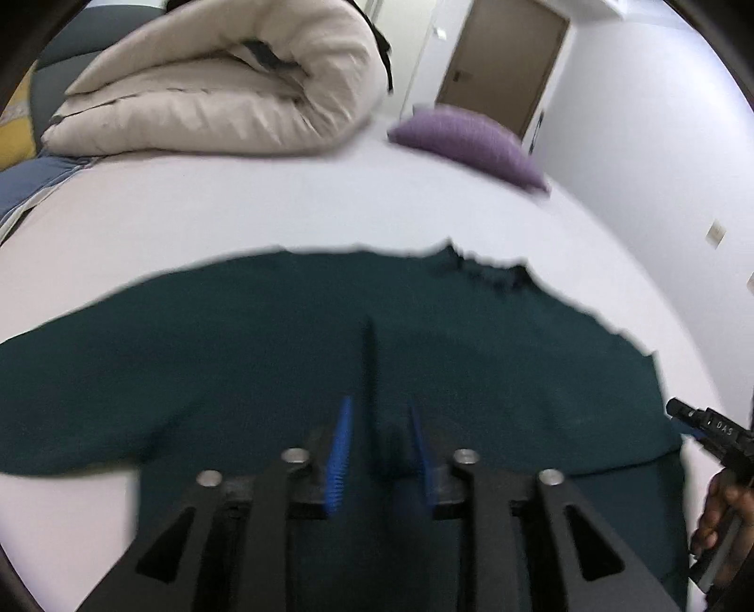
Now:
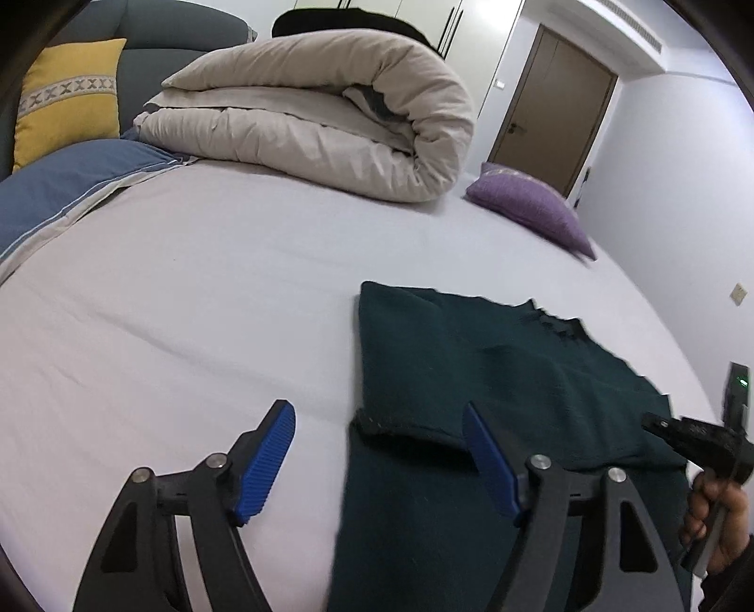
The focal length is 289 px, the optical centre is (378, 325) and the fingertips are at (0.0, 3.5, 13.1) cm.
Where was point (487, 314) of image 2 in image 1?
[377, 273]
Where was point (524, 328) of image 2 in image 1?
[438, 284]
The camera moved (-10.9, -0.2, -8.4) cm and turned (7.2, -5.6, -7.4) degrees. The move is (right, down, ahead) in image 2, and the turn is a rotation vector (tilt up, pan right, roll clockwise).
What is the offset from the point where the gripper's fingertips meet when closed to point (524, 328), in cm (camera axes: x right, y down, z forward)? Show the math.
In image 1: (438, 284)
Lens distortion: too large to triangulate
Depth by eye ~ 32.6 cm
Right of the camera ~ 18.2 cm
Down from the camera ~ 0.4 cm
Offset = (right, down, depth) - fingertips = (18.2, 0.4, 32.6) - (0.0, 3.5, 13.1) = (18.2, -3.1, 19.5) cm
Between the fingers? no
